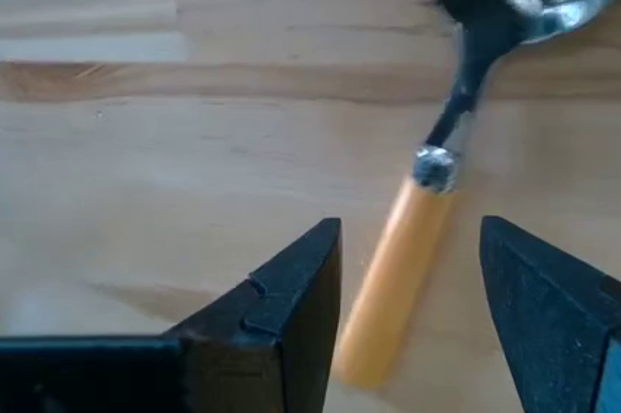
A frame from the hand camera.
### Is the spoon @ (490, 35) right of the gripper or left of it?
right

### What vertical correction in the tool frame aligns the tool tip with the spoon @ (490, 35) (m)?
up: 0.044

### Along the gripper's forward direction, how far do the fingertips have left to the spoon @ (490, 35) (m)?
0.009

